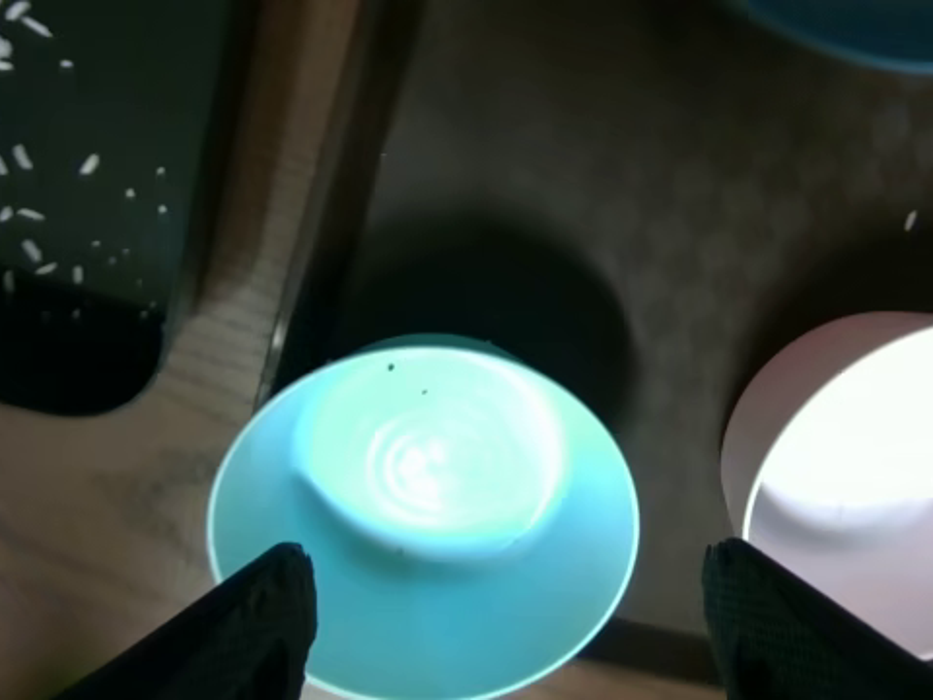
fingertip move to the light blue bowl at (x=436, y=630) (centimeters; positive means right and down and forward)	[-2, 11, 8]
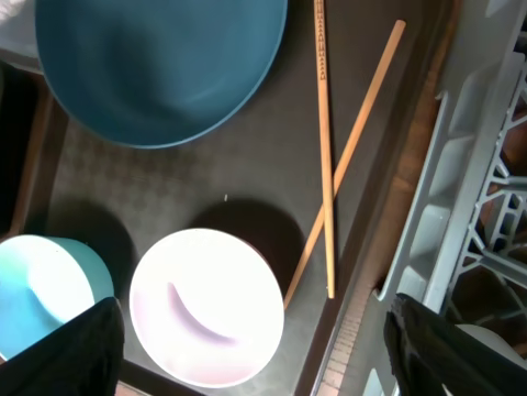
fingertip move to the dark blue plate-bowl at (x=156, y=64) (centimeters; count right and down and forward as positive)	[-8, -5, 26]
